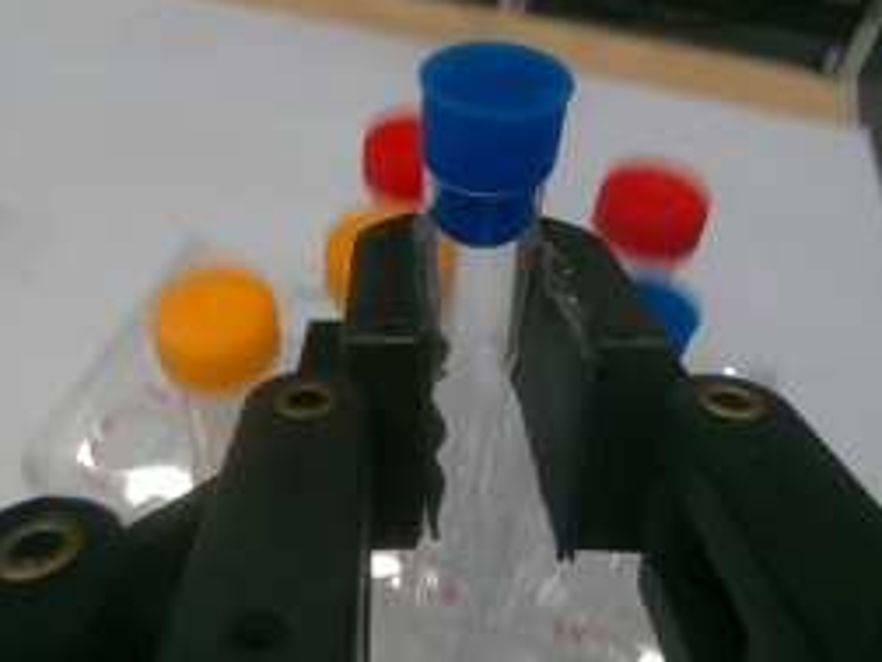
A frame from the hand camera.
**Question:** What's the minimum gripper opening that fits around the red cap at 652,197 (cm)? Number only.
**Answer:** 2.0

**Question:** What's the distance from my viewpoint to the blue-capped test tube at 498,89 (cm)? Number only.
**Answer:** 6.7

